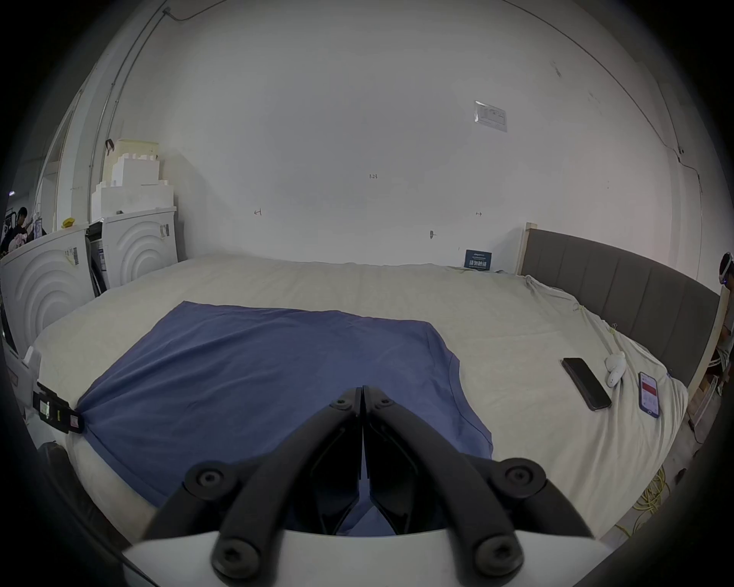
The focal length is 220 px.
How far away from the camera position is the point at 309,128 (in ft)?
3.032

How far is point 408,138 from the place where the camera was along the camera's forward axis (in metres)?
0.948

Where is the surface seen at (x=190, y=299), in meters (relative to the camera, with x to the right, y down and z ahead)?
(-0.540, 0.017, 0.521)

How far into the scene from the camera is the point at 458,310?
0.591 metres

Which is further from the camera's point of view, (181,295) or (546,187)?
(546,187)

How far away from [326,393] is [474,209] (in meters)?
1.201

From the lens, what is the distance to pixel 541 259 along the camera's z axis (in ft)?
2.932

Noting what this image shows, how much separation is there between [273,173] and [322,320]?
38.87 inches

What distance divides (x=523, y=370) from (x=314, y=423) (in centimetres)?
44.2

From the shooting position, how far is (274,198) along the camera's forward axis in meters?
1.064

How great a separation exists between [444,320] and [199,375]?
1.779 feet

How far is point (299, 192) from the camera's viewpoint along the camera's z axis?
1057 millimetres

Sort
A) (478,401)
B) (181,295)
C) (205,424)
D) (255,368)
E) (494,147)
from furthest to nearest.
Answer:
(494,147)
(181,295)
(255,368)
(478,401)
(205,424)

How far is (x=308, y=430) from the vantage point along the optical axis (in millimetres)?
66

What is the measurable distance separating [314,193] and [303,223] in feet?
0.568

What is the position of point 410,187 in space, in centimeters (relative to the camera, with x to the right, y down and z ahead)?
(22.5, -56.2, 104.6)

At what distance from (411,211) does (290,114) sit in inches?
34.91

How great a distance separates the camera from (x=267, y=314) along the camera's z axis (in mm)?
495

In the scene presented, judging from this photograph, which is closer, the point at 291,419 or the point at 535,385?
the point at 291,419

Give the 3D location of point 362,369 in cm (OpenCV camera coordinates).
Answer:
(-0.7, 12.6, 35.1)

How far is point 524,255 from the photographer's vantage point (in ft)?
3.451

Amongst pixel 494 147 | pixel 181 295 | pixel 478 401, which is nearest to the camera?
pixel 478 401

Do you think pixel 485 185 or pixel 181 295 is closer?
pixel 181 295
